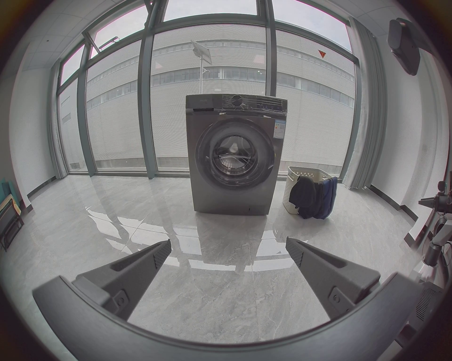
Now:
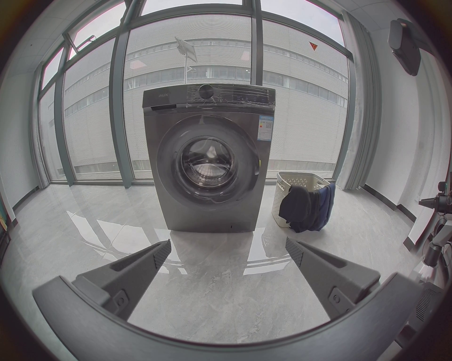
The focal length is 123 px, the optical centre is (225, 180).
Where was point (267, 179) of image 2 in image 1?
[279, 175]
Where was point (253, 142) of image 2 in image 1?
[270, 138]
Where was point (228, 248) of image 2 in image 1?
[246, 227]
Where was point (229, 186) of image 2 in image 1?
[249, 174]
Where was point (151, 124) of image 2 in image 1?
[192, 122]
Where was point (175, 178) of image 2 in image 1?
[208, 166]
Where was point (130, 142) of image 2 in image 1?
[155, 138]
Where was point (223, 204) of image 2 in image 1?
[244, 189]
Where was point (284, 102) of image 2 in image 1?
[296, 103]
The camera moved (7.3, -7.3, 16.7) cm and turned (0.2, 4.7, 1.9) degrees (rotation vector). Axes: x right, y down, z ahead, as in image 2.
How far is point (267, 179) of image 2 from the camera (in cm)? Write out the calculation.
Match in image 1: (279, 175)
Lens distortion: small
With the camera's turn undone = (279, 175) rotated by (-0.2, -4.7, -1.9) degrees = (267, 174)
Parallax in y = 174 - 179 = -5 px, too small to triangulate
Depth ~ 146.5 cm
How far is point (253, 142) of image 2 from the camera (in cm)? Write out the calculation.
Match in image 1: (270, 138)
Lens distortion: small
With the camera's turn undone = (270, 138) rotated by (-0.2, -4.7, -1.9) degrees = (257, 138)
Parallax in x = 257 - 253 = 4 px, too small to triangulate
Depth ~ 52.0 cm
